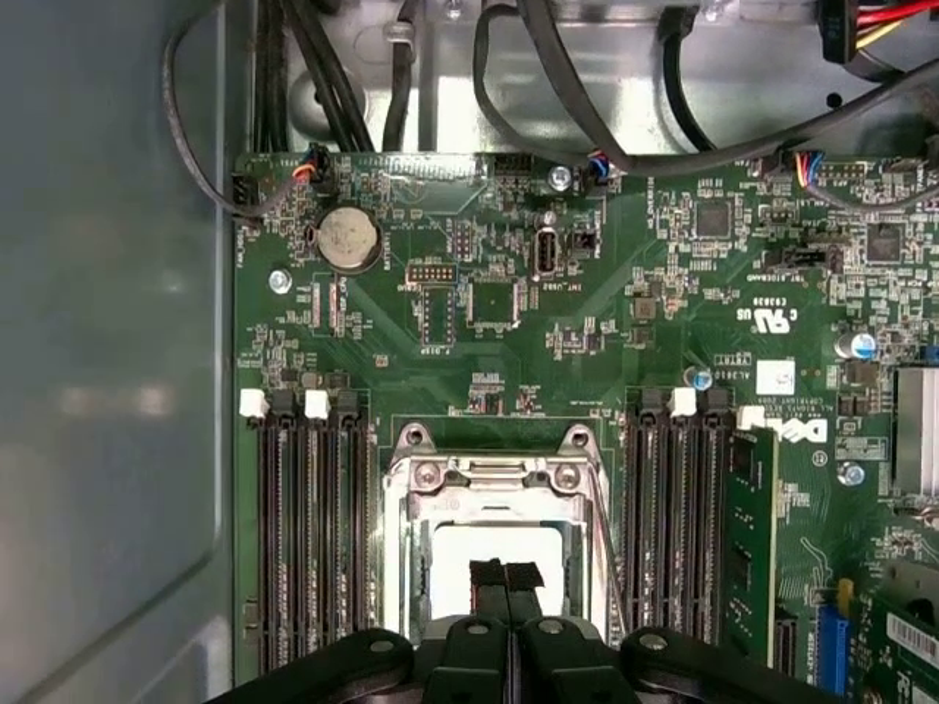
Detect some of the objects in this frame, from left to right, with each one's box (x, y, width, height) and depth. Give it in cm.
1. black cable: [161, 0, 132, 219]; 15.4 cm
2. green circuit board: [235, 154, 704, 528]; 19.7 cm
3. silver screw: [268, 270, 24, 25]; 19.6 cm
4. black cable: [282, 0, 76, 151]; 20.5 cm
5. black cable: [293, 0, 81, 153]; 20.4 cm
6. black cable: [381, 0, 37, 151]; 20.9 cm
7. silver screw: [414, 462, 26, 26]; 19.2 cm
8. black cable: [472, 4, 115, 162]; 20.3 cm
9. black cable: [518, 0, 421, 177]; 13.0 cm
10. silver screw: [547, 164, 27, 28]; 19.5 cm
11. silver screw: [555, 465, 26, 25]; 19.1 cm
12. silver screw: [640, 634, 28, 17]; 10.7 cm
13. black cable: [657, 6, 59, 145]; 19.9 cm
14. black RAM slot: [665, 415, 38, 217]; 19.3 cm
15. black RAM slot: [690, 390, 45, 254]; 18.3 cm
16. silver screw: [838, 462, 28, 25]; 19.4 cm

